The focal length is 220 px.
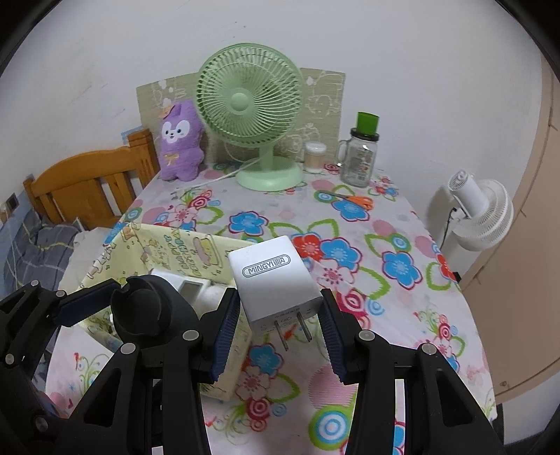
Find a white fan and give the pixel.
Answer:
(483, 210)

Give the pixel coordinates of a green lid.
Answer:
[367, 124]

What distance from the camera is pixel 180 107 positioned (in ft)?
1.51

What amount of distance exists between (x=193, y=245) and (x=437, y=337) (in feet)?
1.18

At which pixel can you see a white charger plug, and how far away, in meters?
[277, 280], 0.109 meters

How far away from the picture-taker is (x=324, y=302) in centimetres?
10.3

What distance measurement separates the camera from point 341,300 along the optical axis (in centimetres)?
28.1

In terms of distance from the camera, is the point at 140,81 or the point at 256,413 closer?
the point at 256,413

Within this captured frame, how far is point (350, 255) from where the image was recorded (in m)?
0.34

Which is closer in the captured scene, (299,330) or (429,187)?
(299,330)

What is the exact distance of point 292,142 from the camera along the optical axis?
1.898 feet

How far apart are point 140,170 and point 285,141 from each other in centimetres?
46.3

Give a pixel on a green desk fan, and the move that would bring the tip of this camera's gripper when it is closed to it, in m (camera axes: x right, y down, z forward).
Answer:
(252, 116), offset (-0.047, -0.254, 0.204)

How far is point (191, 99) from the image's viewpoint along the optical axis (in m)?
0.46

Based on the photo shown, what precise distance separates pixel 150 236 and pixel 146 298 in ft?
0.53

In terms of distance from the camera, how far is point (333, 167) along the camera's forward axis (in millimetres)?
592

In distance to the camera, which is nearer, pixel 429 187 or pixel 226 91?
pixel 226 91

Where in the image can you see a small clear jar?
[315, 158]

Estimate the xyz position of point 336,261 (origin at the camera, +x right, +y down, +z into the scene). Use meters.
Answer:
(0.093, 0.034, 0.335)

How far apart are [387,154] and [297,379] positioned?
0.66 metres

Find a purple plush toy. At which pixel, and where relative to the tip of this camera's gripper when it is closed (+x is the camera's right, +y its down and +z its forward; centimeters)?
[180,140], offset (-24.9, -28.8, 33.7)

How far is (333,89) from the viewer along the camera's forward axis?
18.29 inches

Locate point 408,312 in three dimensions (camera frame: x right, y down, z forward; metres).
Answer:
(0.192, 0.107, 0.264)
